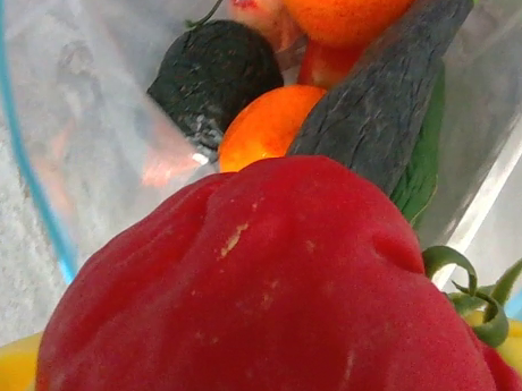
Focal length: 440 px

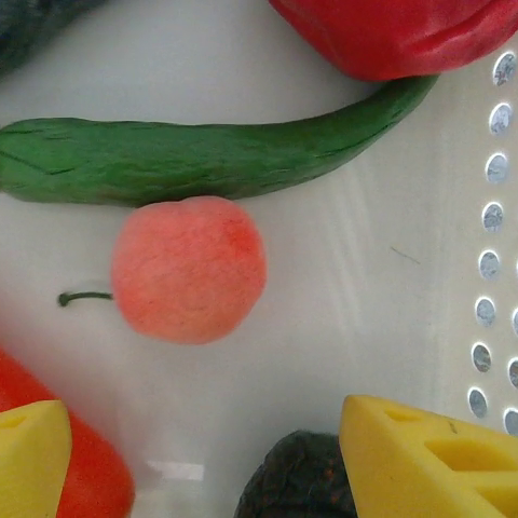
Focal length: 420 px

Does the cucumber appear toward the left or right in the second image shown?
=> left
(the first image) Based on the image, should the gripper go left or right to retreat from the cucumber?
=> left
